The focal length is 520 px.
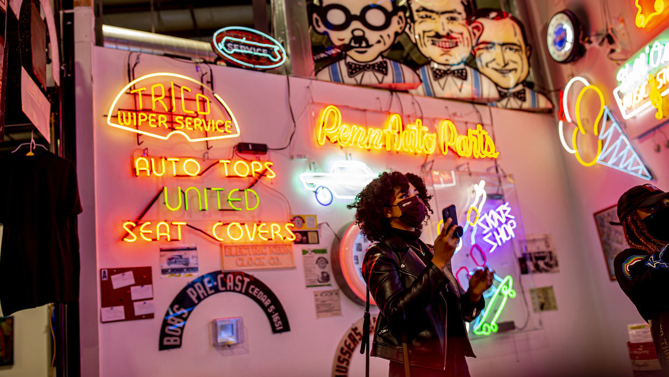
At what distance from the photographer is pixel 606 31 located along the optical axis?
19.2 feet

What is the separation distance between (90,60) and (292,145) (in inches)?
75.2

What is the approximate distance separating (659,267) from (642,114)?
338cm

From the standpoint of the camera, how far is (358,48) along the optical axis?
19.3ft

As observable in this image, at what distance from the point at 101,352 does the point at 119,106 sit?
2000 mm

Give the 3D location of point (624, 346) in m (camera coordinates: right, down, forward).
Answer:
(3.25, 1.77, 5.84)

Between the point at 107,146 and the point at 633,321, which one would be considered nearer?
the point at 107,146

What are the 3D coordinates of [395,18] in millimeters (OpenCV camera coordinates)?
(722, -2029, 6219)

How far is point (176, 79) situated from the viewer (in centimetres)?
475

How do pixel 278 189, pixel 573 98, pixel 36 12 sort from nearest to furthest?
pixel 36 12 → pixel 278 189 → pixel 573 98

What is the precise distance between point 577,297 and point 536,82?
2.79 meters

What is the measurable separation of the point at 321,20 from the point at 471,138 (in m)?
2.19

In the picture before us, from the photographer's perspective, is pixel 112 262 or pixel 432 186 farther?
pixel 432 186

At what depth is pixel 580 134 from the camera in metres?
6.29

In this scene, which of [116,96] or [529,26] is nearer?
[116,96]

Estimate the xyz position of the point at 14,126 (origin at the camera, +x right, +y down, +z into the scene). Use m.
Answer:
(-2.47, -0.48, 4.03)

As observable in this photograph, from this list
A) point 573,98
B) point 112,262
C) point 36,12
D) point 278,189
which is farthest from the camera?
point 573,98

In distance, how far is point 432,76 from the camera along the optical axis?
619 centimetres

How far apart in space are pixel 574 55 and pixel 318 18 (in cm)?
308

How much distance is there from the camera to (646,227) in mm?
2924

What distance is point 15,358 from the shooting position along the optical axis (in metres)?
6.13

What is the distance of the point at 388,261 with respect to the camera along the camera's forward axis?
2.51 metres

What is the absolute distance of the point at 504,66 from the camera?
660cm
